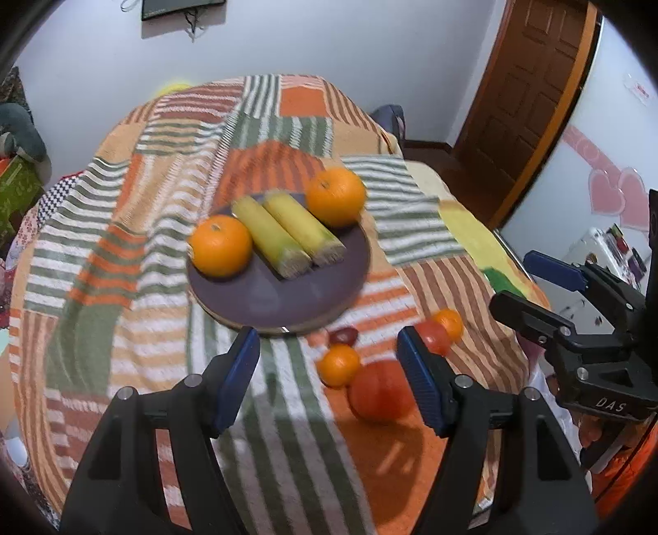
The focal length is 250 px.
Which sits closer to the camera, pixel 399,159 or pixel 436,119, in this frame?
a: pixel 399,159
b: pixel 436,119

a

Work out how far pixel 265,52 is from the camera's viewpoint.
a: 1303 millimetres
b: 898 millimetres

b

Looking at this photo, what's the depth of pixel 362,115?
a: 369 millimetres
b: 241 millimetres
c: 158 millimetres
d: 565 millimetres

d

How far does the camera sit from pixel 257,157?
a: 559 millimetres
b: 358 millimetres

b

